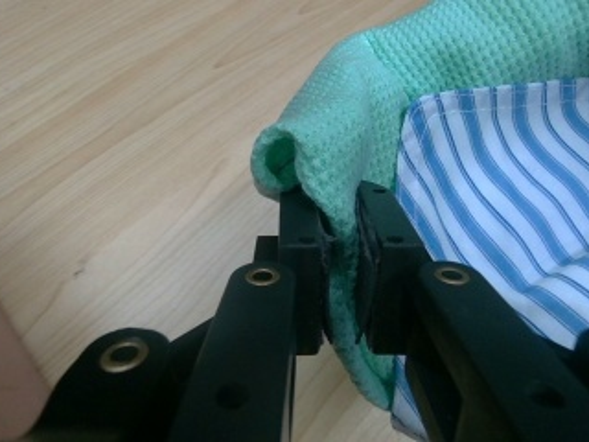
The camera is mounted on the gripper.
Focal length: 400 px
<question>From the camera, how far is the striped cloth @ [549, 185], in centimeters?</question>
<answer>11.7 centimeters</answer>
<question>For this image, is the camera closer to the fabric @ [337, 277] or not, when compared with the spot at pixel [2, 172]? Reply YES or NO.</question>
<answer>YES</answer>
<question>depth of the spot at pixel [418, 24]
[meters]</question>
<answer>0.105 meters</answer>
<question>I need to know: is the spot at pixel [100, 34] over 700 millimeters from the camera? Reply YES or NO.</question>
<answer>NO</answer>
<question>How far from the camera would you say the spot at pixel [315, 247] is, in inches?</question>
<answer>3.1 inches</answer>
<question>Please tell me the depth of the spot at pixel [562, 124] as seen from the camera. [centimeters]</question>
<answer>11.8 centimeters</answer>
